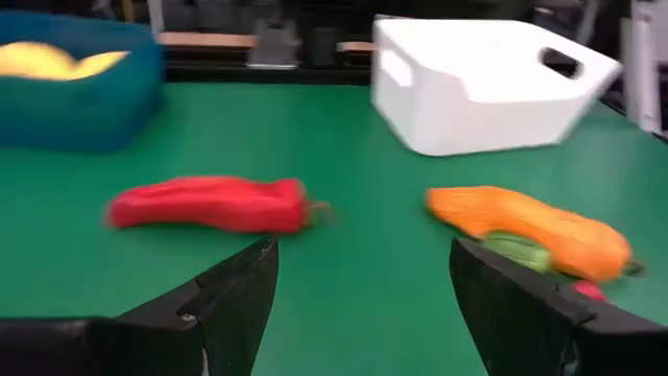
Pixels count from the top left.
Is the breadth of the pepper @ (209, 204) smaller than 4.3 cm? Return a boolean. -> True
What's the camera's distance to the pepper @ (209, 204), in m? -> 0.203 m.
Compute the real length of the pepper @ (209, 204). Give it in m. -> 0.138 m.
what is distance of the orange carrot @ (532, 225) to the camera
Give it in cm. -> 21.4 cm.
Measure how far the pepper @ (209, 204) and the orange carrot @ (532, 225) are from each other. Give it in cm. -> 20.2 cm.
